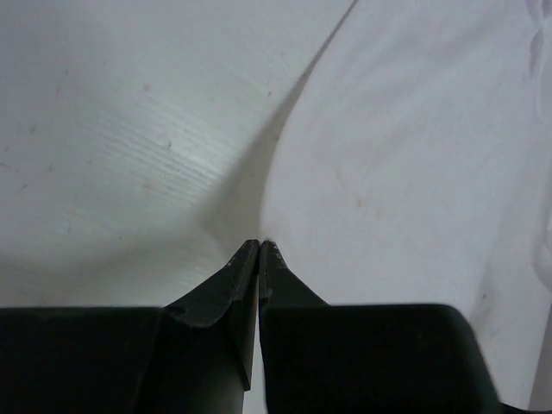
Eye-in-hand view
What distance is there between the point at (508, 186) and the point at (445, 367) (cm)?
50.6 centimetres
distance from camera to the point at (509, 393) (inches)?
21.5 inches
